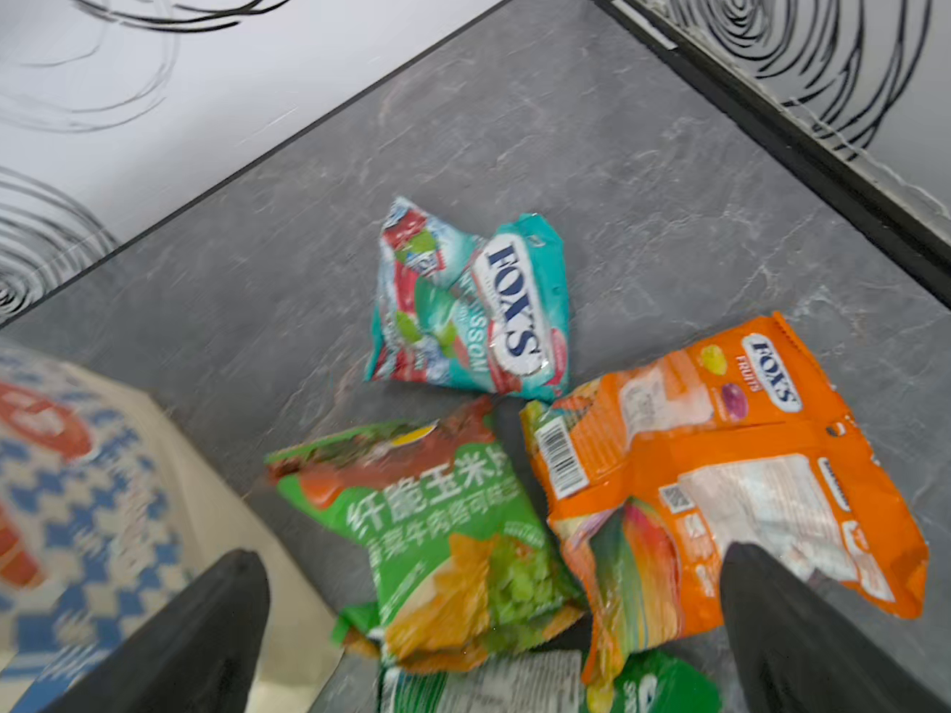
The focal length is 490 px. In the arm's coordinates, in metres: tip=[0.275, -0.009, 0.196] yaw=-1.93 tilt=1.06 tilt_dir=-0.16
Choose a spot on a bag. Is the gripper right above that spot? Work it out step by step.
Bag: pixel (707, 450)
Going straight down, the gripper lands at: (594, 593)
Gap right in the picture ≈ 0.059 m
Gap up in the picture ≈ 0.054 m
Picture right, in the arm's axes = (cos(yaw), sin(yaw)) = (cos(-1.93), sin(-1.93)) = (-0.352, -0.936)
Picture up, in the arm's axes = (-sin(yaw), cos(yaw)) = (0.936, -0.352)
Move = gap right × picture right + gap up × picture up = 0.059 × (-0.352, -0.936) + 0.054 × (0.936, -0.352) = (0.030, -0.074) m
Goal = tip + move = (0.275, -0.009) + (0.030, -0.074) = (0.305, -0.083) m
Length of the move = √(0.030² + (-0.074)²) = 0.080 m
Lined up (within 0.02 m)? 0.080 ≥ 0.02, so no
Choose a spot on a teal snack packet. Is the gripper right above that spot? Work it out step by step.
Teal snack packet: pixel (471, 317)
Going straight down, the gripper lands at: (594, 593)
Gap right in the picture ≈ -0.057 m
Gap up in the picture ≈ 0.135 m
Picture right, in the arm's axes = (cos(yaw), sin(yaw)) = (cos(-1.93), sin(-1.93)) = (-0.352, -0.936)
Picture up, in the arm's axes = (-sin(yaw), cos(yaw)) = (0.936, -0.352)
Move = gap right × picture right + gap up × picture up = -0.057 × (-0.352, -0.936) + 0.135 × (0.936, -0.352) = (0.146, 0.006) m
Goal = tip + move = (0.275, -0.009) + (0.146, 0.006) = (0.421, -0.003) m
Length of the move = √(0.146² + 0.006²) = 0.146 m
Lined up (within 0.02 m)? 0.146 ≥ 0.02, so no
